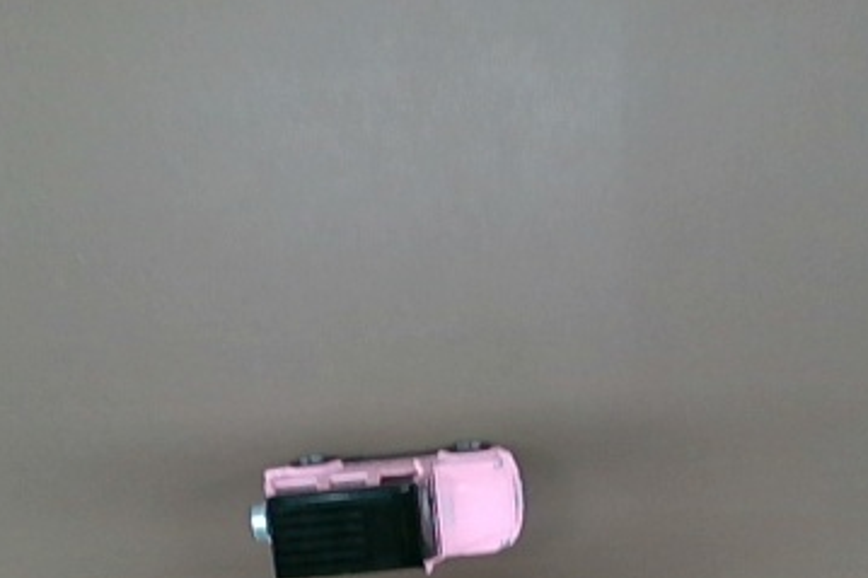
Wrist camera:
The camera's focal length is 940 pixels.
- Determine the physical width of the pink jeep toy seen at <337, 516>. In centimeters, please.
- approx. 5.7 centimeters
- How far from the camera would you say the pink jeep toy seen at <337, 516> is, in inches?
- approx. 17.2 inches
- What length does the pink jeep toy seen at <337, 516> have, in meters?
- approx. 0.132 meters
